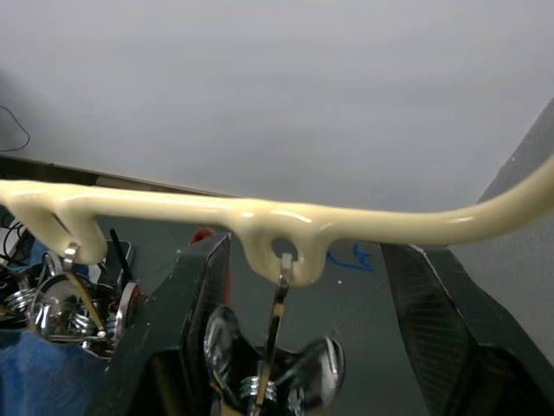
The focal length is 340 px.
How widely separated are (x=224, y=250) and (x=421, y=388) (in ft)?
0.183

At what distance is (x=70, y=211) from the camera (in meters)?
0.082

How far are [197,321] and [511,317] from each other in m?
0.060

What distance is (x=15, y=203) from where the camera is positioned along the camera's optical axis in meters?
0.085

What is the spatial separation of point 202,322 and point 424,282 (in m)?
0.049

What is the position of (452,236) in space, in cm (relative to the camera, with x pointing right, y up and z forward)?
(3.7, -0.6, 7.1)

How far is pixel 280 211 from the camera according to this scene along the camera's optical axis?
0.253ft

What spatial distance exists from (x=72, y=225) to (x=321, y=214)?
0.203 ft

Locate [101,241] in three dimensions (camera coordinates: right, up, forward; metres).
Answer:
(-0.049, -0.009, 0.093)

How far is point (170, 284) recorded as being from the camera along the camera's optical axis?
0.237ft

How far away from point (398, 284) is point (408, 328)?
11 mm

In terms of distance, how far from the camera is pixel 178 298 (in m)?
0.068

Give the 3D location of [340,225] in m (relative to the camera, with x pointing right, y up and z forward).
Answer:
(0.014, -0.004, 0.074)

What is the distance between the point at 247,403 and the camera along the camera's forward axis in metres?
0.077

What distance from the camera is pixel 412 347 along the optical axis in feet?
0.253

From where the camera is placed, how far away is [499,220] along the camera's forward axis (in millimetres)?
70

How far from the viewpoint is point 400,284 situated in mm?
84
